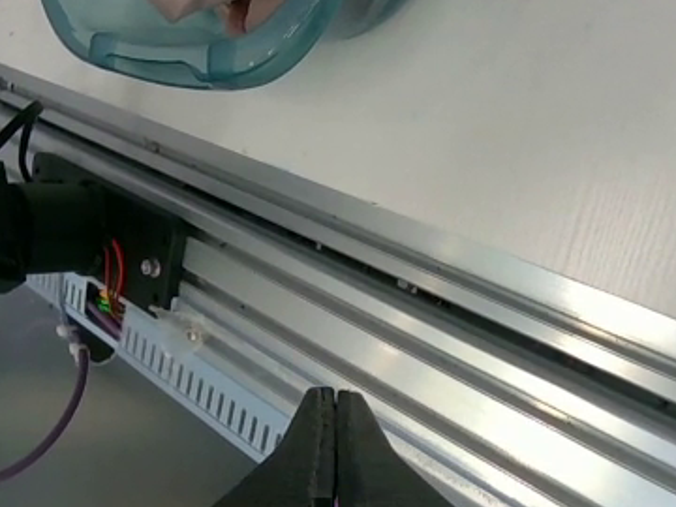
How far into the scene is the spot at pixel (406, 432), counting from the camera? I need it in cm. 36.1 centimetres
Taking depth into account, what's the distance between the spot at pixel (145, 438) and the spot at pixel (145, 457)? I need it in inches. 0.6 inches
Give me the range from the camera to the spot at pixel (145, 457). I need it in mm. 524 millimetres
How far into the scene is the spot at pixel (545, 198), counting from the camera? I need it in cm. 31.0 centimetres
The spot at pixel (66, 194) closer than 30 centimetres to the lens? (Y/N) N
